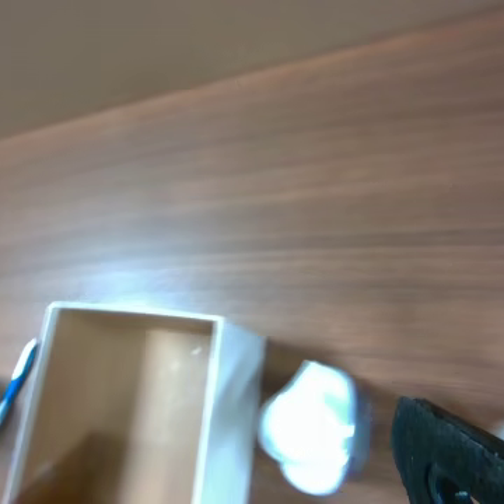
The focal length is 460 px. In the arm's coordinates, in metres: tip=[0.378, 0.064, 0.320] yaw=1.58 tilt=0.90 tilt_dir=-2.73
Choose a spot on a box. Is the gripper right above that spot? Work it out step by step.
Box: pixel (142, 412)
Going straight down, the gripper lands at: (344, 424)
Error right in the image ≈ -0.218 m
Error up in the image ≈ 0.013 m
Image right, in the arm's axes = (cos(yaw), sin(yaw)) = (cos(1.58), sin(1.58)) = (-0.009, 1.000)
Image up, in the arm's axes = (-sin(yaw), cos(yaw)) = (-1.000, -0.009)
Move = error right × image right + error up × image up = -0.218 × (-0.009, 1.000) + 0.013 × (-1.000, -0.009) = (-0.011, -0.218) m
New position = tip + move = (0.378, 0.064) + (-0.011, -0.218) = (0.367, -0.154) m
Length of the move = √((-0.011)² + (-0.218)²) = 0.218 m
Lined up (within 0.02 m)? 0.218 ≥ 0.02, so no
